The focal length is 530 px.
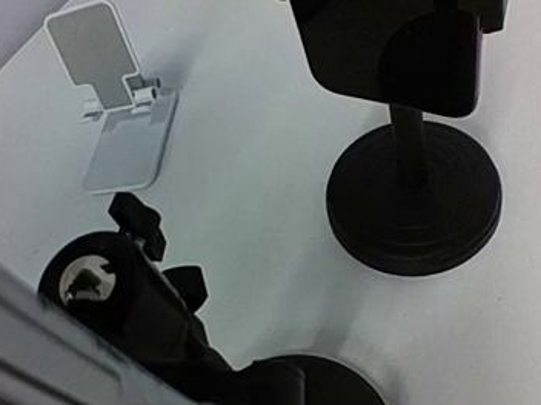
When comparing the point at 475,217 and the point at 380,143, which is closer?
the point at 475,217

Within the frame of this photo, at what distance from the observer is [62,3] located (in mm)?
697

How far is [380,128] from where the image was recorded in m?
0.353

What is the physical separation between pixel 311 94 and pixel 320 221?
0.123 meters

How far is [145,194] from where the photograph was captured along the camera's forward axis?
39.7 centimetres

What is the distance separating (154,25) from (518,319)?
466 millimetres

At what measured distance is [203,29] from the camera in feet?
1.683

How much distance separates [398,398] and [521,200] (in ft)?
0.478

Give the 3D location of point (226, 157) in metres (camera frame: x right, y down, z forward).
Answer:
(-0.033, -0.034, 0.396)

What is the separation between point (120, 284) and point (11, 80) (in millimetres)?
570

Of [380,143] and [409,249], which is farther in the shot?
[380,143]

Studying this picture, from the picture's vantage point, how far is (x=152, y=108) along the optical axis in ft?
1.474

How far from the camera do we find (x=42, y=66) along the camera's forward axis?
0.576m

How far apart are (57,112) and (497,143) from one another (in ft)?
1.343

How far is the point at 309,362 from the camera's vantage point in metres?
0.275

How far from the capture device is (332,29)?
18.9 centimetres

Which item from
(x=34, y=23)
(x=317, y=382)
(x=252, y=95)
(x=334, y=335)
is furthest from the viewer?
(x=34, y=23)

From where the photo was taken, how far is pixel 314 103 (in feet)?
1.330

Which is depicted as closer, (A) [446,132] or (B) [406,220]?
(B) [406,220]

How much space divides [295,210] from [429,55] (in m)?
0.185

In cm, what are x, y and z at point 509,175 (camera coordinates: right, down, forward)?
(15.5, -1.8, 32.0)

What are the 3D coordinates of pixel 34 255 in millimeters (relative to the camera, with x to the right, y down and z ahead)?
(-189, 42, 394)

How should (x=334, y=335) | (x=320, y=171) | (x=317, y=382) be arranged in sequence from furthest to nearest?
(x=320, y=171) → (x=334, y=335) → (x=317, y=382)
